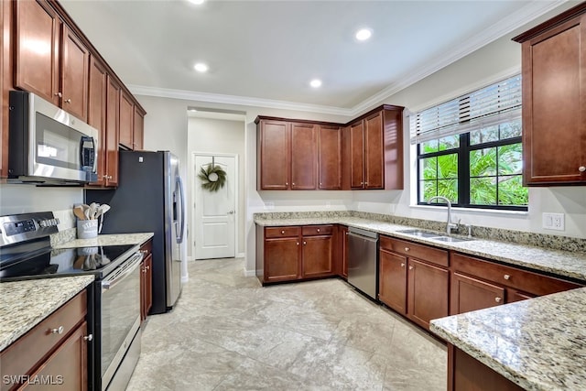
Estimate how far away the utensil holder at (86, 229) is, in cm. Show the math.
Edges: (76, 229), (98, 229)
Real size: about 20.4 cm
Size in pixels = 98 - 76 = 22 px
Focal length: about 270 px
Depth = focal length * real size / size in pixels = 270 * 20.4 / 22 = 250.4 cm
